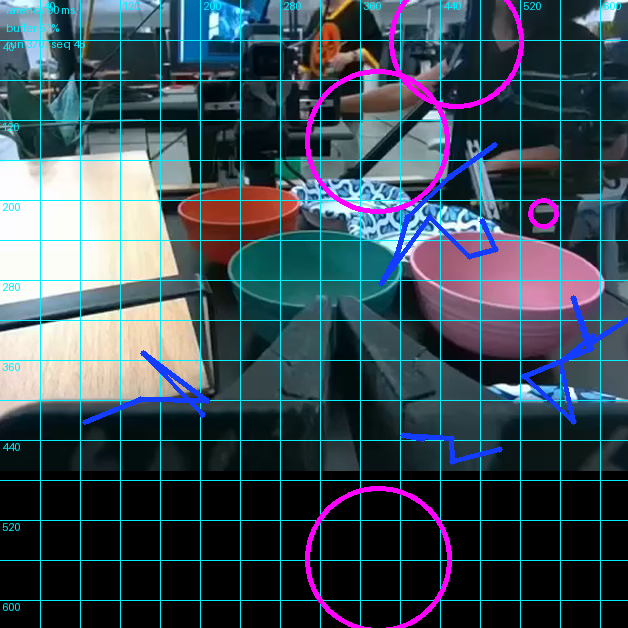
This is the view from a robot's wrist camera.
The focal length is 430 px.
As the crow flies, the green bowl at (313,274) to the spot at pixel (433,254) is 120 mm.
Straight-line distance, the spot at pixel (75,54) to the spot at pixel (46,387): 1250 mm.
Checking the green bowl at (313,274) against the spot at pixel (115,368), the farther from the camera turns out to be the green bowl at (313,274).
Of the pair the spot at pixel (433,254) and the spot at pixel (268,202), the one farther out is the spot at pixel (268,202).
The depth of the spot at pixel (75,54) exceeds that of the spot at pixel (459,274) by 678 mm.
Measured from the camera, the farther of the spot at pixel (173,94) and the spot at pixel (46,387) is the spot at pixel (173,94).
